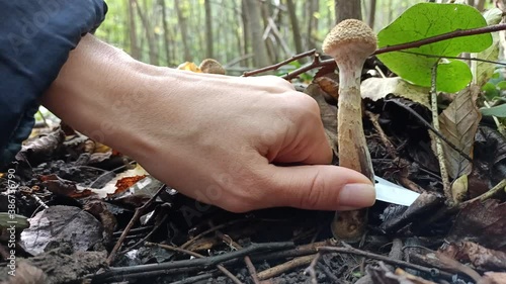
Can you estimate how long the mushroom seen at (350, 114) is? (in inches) 5.1 in
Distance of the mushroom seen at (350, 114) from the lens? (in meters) 0.436 m
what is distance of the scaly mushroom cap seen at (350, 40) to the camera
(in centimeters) 41.2 cm
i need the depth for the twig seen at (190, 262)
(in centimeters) 39.7 cm
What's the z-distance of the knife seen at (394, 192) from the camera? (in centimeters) 43.5 cm
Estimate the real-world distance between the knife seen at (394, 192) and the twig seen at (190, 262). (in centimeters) 12.8 cm
